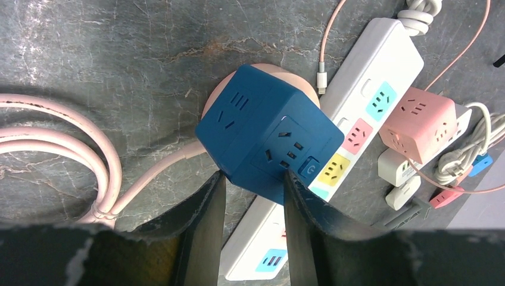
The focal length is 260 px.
Input: Which side of the white power strip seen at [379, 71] is the inner side, facing the blue cube socket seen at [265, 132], in the image, left or right?
Output: left
Input: If a waterline drawn on the image rose steadily from its bottom edge, which of the blue cube socket or the white power strip would it reach first?
Output: the blue cube socket
Input: Suppose a toss meant for the blue cube socket hit the white power strip instead. Did it go wide to the right or left of the target, as seen by the camera?
Output: right
Input: Scanning upward from the bottom edge of the image, which of the blue cube socket or the white power strip do you hit last?
Output: the white power strip
